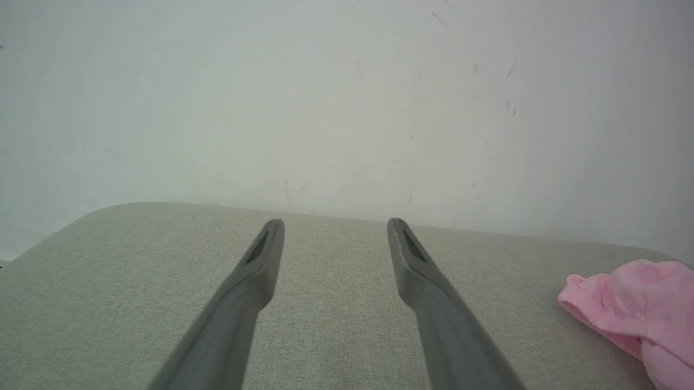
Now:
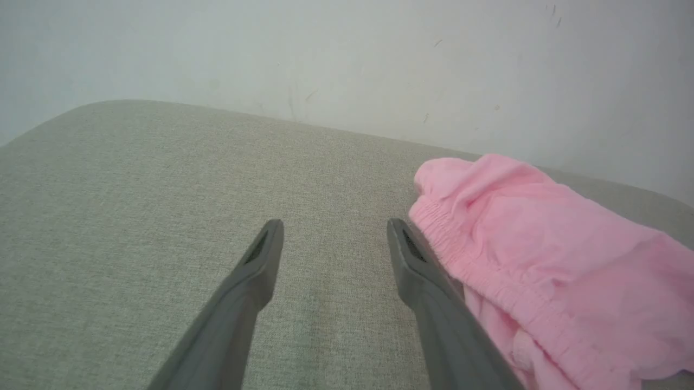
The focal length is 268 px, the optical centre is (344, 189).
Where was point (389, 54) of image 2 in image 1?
[370, 149]
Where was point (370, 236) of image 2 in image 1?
[358, 337]
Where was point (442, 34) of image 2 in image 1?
[414, 130]
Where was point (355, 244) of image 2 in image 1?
[344, 346]
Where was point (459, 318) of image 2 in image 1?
on the gripper
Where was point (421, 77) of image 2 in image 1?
[401, 165]
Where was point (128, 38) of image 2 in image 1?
[142, 146]
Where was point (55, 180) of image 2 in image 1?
[69, 294]
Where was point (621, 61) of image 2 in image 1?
[575, 138]
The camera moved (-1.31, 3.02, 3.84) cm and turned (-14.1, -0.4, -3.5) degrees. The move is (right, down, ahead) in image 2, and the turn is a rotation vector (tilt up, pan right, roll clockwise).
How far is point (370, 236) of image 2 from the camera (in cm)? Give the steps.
In image 1: (358, 337)
Lens distortion: small
Without the rotation = (358, 337) rotated by (14.1, 0.4, 3.5) degrees = (352, 260)
Parallax in y = 260 - 236 = 24 px
Pixels from centre = 260 - 189 = 71 px
Depth = (focal length * move down - pixels from centre * move ahead) / parallax = (268 * 3.02 - 71 * 3.84) / 24 = (809.36 - 272.64) / 24 = 536.72 / 24 = 22.4 cm
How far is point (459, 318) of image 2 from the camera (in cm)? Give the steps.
In image 1: it moves with the camera, so can't triangulate
Depth by eye ≈ 6.3 cm
